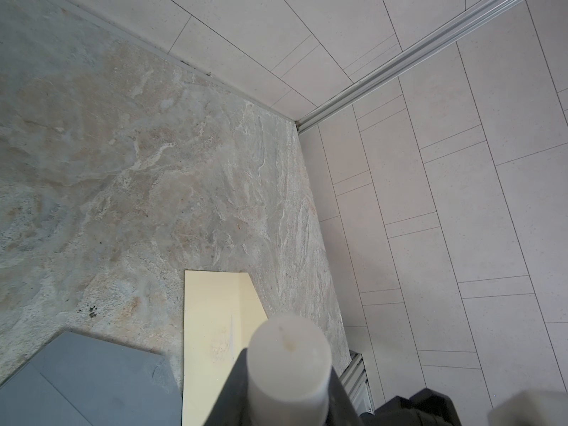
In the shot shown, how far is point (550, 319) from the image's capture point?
20.14 inches

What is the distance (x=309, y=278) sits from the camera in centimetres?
62.8

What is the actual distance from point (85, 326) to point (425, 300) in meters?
0.73

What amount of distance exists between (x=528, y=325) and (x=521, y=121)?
0.42 meters

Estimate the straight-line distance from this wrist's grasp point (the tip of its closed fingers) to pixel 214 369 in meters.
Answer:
0.33

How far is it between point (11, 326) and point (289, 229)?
0.48 m

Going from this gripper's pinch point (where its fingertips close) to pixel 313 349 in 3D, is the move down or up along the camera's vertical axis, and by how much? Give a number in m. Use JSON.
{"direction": "up", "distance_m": 0.022}

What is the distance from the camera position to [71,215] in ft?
0.89

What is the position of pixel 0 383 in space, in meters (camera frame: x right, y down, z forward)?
(-0.254, 0.143, 0.197)

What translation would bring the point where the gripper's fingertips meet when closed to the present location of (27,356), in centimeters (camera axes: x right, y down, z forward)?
(-24.5, 7.3, 12.4)

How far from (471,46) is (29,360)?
927mm

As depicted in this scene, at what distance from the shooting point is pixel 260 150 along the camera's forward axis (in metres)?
0.60

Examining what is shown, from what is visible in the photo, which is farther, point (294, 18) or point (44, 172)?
point (294, 18)

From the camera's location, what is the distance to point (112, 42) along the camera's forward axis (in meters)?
0.37

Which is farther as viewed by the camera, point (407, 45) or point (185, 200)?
point (407, 45)

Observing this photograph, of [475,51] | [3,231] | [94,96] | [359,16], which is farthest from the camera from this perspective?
[475,51]

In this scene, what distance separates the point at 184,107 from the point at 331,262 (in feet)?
1.97

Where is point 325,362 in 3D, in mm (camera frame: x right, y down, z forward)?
(11, 37, 60)

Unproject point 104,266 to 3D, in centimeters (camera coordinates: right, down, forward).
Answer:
(-22.0, 6.2, 28.3)

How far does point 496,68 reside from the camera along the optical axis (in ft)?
1.86

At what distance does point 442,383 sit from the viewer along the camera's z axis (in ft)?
2.04

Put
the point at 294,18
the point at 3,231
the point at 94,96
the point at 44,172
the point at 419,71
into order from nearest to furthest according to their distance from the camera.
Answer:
the point at 3,231 → the point at 44,172 → the point at 94,96 → the point at 294,18 → the point at 419,71

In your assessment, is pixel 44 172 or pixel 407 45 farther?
pixel 407 45

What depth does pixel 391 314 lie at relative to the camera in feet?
2.28

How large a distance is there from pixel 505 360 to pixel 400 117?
61.4cm

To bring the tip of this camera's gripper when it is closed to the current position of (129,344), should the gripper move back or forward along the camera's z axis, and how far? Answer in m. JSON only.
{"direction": "forward", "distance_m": 0.190}

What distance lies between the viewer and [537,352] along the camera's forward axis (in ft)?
1.71
